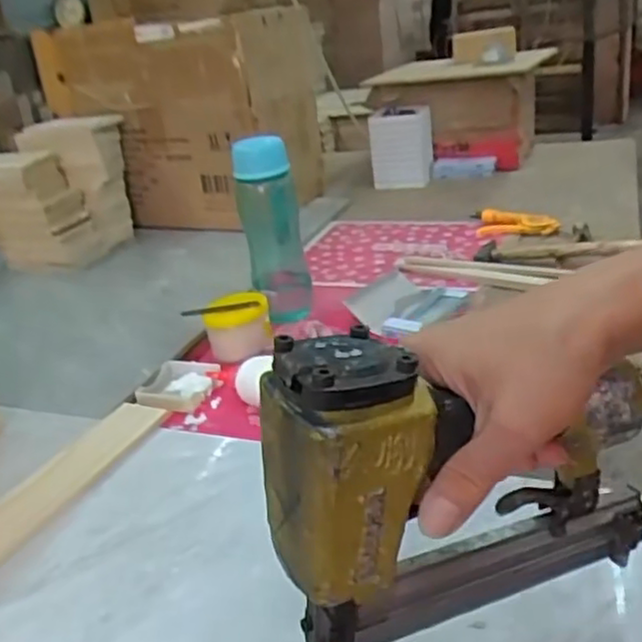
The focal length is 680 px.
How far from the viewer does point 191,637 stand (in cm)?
44.2

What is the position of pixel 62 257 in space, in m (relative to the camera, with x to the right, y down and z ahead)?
(-0.430, -0.106, 1.132)

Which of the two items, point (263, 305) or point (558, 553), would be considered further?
point (263, 305)

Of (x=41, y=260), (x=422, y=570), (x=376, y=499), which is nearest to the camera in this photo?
(x=376, y=499)

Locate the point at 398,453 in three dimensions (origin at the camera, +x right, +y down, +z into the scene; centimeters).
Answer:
(3.0, 5.2, 26.5)

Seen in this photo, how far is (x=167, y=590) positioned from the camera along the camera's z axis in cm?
48.0

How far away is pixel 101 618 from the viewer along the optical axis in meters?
0.463

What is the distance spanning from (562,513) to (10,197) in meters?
1.015

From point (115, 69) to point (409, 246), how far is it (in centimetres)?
60.3

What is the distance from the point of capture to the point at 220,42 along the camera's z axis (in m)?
1.081

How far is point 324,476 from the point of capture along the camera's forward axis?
0.252 meters

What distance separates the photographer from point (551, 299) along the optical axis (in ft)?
0.979

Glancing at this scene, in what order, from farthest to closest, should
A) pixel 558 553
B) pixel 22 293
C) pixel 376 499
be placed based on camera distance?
pixel 22 293
pixel 558 553
pixel 376 499

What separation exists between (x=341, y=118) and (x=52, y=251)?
145.1 centimetres

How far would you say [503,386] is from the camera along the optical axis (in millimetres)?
285

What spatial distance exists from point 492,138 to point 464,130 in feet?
0.195

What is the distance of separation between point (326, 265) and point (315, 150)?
1.350 feet

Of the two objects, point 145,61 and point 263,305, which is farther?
point 145,61

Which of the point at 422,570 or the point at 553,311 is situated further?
the point at 422,570

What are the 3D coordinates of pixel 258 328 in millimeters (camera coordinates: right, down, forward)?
(-73, 9, 795)

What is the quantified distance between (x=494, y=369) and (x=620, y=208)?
1.028m

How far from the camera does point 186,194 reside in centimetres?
124.2

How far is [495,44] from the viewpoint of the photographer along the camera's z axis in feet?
4.775
